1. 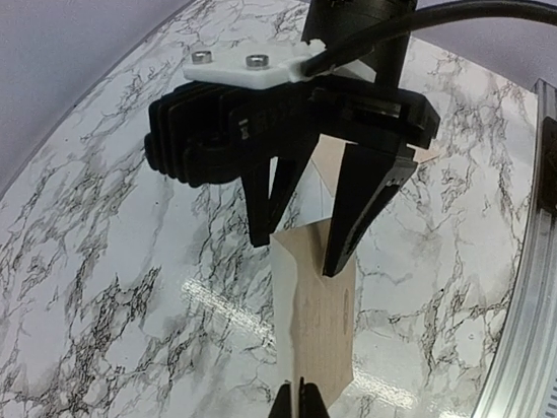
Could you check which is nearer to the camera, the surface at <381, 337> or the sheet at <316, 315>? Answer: sheet at <316, 315>
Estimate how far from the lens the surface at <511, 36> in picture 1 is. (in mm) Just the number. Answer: 479
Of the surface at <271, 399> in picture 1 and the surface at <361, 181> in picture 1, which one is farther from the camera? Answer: surface at <271, 399> in picture 1
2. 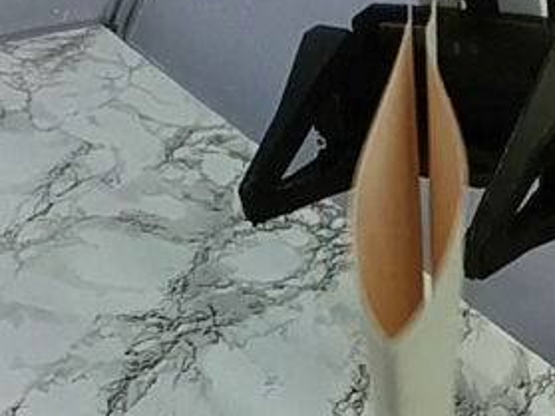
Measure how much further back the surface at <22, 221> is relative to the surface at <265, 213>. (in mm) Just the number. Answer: 258
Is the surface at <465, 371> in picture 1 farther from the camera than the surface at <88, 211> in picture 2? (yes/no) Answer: no
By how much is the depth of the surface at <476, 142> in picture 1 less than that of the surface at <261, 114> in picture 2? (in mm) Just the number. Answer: 353
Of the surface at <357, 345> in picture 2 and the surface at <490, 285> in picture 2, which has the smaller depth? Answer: surface at <357, 345> in picture 2
